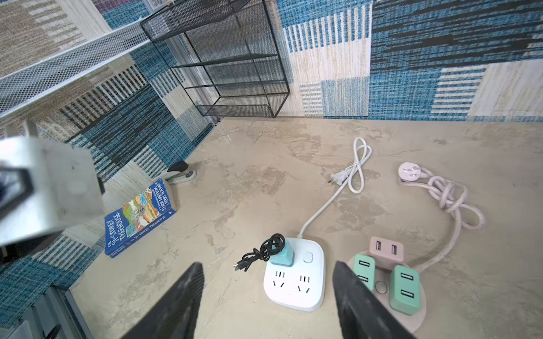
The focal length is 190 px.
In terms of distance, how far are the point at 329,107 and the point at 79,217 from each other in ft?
1.99

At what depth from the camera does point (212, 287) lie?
1.230 ft

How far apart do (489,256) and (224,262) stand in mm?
432

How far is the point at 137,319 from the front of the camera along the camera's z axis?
38.3cm

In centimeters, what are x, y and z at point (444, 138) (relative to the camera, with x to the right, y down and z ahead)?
(38.7, -6.0, 42.0)

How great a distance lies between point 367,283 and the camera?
239mm

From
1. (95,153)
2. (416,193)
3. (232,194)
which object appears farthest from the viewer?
(95,153)

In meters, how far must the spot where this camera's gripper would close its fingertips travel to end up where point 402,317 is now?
0.26

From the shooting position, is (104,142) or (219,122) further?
(219,122)

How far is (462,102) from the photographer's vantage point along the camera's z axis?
1.434 ft

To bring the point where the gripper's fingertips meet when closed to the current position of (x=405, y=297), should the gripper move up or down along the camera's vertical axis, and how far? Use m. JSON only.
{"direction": "down", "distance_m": 0.089}

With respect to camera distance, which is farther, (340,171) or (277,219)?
(340,171)

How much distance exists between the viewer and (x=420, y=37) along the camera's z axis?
1.309 ft

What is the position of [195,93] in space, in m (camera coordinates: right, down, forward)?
(-0.310, -0.293, 0.814)

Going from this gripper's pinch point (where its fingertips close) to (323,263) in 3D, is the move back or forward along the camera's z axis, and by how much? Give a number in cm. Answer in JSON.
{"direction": "forward", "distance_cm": 21.8}

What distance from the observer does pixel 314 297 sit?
28.5 cm

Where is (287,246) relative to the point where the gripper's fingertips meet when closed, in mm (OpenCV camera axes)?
(31, 66, 206)

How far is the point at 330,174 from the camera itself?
45.7cm

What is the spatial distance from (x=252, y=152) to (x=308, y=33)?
13.48 inches

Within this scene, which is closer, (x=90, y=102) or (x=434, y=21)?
(x=434, y=21)

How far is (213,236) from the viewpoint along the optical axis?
0.45 metres

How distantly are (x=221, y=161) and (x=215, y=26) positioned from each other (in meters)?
0.39

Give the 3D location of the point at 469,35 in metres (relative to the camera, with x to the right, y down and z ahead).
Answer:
(0.384, -0.236, 0.364)

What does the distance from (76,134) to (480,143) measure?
97.2cm

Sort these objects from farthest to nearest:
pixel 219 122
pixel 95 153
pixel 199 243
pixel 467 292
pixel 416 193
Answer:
pixel 219 122
pixel 95 153
pixel 199 243
pixel 416 193
pixel 467 292

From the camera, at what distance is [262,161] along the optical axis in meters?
0.57

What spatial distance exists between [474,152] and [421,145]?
0.08m
